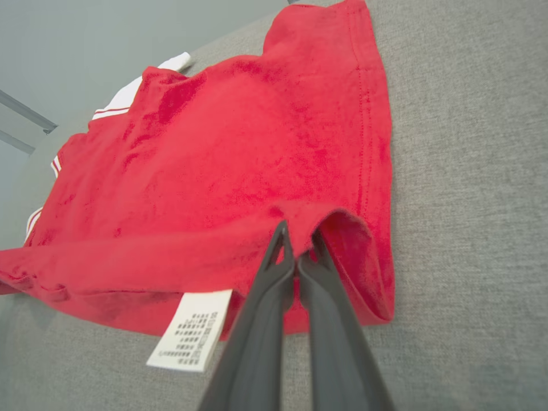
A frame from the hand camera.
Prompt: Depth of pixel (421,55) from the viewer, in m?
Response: 0.18 m

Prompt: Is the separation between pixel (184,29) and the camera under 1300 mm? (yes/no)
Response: Yes

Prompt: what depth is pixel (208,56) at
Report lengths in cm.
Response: 33 cm

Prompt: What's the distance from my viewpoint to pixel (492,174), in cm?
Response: 13 cm

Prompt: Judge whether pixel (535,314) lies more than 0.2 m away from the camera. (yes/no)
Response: No

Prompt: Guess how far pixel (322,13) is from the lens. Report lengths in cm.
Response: 22 cm

